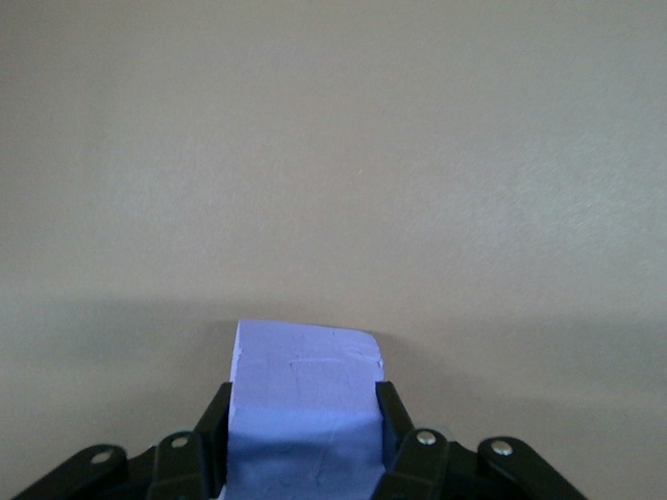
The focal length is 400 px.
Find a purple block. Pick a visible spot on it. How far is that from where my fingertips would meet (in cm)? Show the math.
Where the fingertips would meet: at (309, 398), depth ≈ 16.4 cm
Purple block: at (304, 414), depth ≈ 12.3 cm
Forward = object depth - fingertip depth = 12.3 - 16.4 = -4.1 cm
Right of the fingertips ≈ 0.1 cm
Down from the fingertips ≈ -1.0 cm
Straight-line distance = √(forward² + right² + down²) = √((-4.1)² + 0.1² + (-1.0)²) = 4.2 cm
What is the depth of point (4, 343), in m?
0.209
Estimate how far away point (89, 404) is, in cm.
20.7
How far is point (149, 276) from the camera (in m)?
0.205
